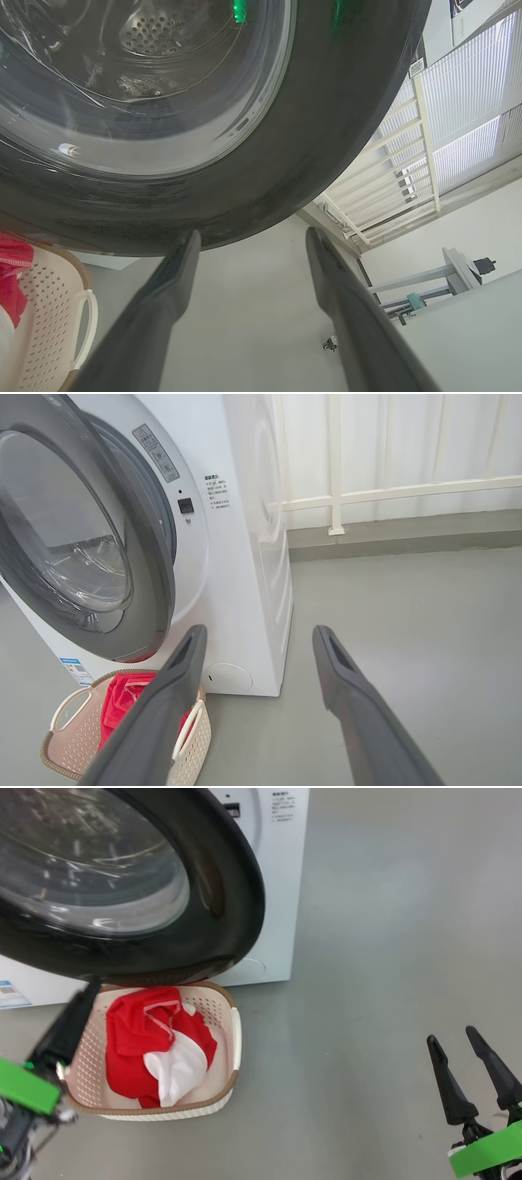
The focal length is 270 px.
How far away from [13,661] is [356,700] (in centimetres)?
141.2

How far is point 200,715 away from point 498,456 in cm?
157.3

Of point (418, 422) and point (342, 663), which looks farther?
point (418, 422)

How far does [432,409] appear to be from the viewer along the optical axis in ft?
3.751

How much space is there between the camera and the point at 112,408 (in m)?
0.387

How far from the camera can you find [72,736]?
0.517m

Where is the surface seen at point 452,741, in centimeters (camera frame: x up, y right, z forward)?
(-29.6, 37.5, 49.8)

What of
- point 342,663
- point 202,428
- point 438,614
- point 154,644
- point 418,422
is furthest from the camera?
point 418,422

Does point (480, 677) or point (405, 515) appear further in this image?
point (405, 515)

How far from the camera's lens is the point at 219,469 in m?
0.389

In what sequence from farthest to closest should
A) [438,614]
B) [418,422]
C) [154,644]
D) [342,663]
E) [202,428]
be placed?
[418,422]
[438,614]
[154,644]
[202,428]
[342,663]

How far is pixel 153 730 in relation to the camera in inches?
2.43

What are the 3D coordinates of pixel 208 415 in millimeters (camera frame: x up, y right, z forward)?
(227, -69, 358)

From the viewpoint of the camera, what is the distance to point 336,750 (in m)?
0.519

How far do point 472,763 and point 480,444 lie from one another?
130.5 cm

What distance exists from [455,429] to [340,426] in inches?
18.94

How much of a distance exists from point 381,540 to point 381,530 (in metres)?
0.128

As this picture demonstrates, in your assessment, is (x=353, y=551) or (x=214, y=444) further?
(x=353, y=551)

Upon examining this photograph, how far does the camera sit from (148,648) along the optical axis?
18.57 inches

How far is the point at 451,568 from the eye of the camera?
3.530ft

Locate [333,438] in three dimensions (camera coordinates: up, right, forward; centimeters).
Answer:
(64.3, 30.9, 119.1)

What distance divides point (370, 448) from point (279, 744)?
1.267 m

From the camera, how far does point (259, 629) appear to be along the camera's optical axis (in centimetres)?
52.4
